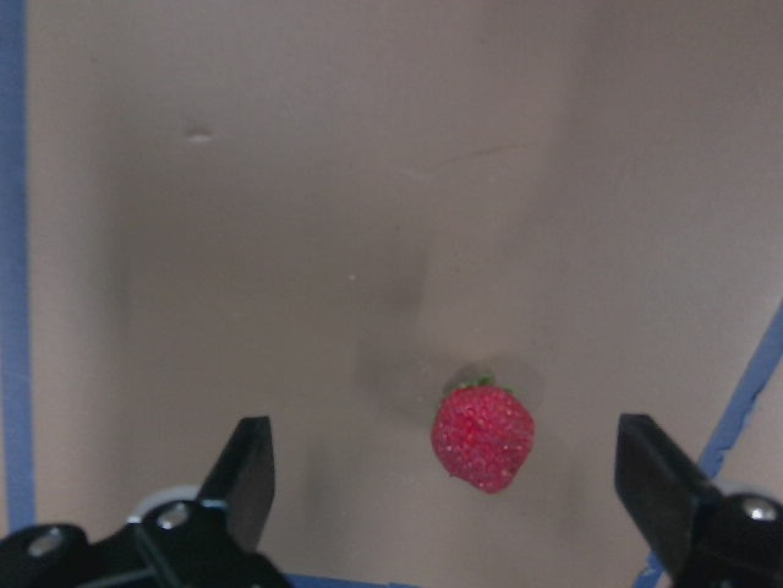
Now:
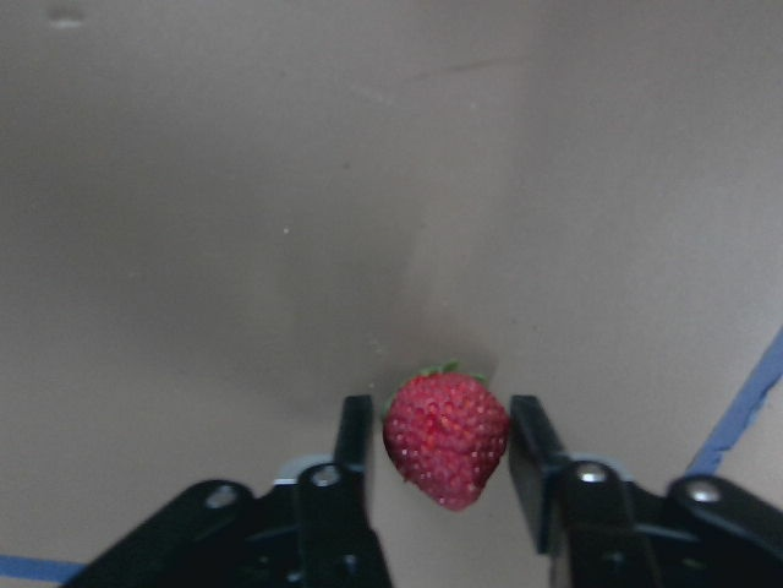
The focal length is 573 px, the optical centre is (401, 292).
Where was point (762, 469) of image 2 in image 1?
[763, 467]
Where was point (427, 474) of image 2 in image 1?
[468, 464]
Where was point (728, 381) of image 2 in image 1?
[721, 388]
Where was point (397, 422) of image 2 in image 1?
[442, 424]
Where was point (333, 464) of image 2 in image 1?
on the gripper
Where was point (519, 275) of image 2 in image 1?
[536, 305]
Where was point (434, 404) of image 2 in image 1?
[472, 409]
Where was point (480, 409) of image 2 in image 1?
[508, 412]
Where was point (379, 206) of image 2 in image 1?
[424, 256]
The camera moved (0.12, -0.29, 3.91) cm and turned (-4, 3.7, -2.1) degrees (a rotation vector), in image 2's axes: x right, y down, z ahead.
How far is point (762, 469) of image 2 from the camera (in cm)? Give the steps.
Match in image 1: (763, 467)
Lens distortion: small
With the camera's turn undone = (763, 467) rotated by (4, -3.7, 2.1) degrees = (702, 430)
Shift in x = 702 - 762 = -60 px
Pixels from centre = 702 - 401 = 301 px
Depth = (focal length × move right - pixels from centre × move ahead) / shift = (573 × 0.12 - 301 × 3.91) / (-60) = (68.76 - 1176.91) / (-60) = -1108.15 / (-60) = 18.5 cm
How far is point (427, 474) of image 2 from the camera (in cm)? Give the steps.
Match in image 1: (468, 464)
Lens distortion: small
With the camera's turn undone = (468, 464) rotated by (4, -3.7, 2.1) degrees = (424, 422)
Shift in y = 422 - 474 = -52 px
Pixels from centre = 422 - 292 = 130 px
Depth = (focal length × move down - pixels from centre × move ahead) / shift = (573 × (-0.29) - 130 × 3.91) / (-52) = (-166.17 - 508.3) / (-52) = -674.47 / (-52) = 13.0 cm
